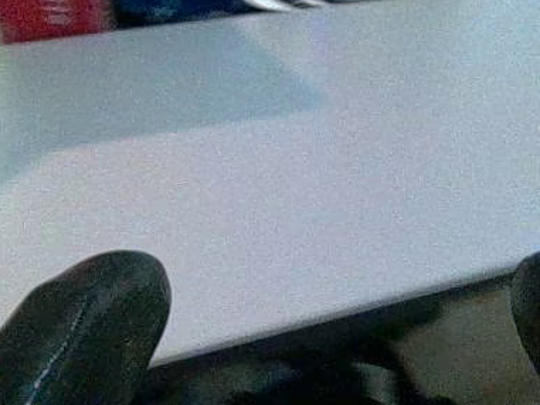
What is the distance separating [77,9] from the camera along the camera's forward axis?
2.804 feet

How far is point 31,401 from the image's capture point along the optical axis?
2.41 inches

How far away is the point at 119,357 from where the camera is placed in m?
0.08

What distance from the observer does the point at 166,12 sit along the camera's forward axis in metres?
0.92

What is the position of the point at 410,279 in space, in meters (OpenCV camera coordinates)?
(0.067, 0.037, 0.268)

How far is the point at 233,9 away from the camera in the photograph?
0.92m

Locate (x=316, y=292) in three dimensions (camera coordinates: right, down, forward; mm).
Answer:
(22, 42, 263)

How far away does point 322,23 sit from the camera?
2.540 feet

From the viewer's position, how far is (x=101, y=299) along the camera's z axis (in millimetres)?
76

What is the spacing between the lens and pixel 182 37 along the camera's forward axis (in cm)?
79.8

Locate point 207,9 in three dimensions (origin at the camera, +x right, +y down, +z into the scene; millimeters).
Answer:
(-97, -304, 920)

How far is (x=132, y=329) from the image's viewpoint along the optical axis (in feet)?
0.28
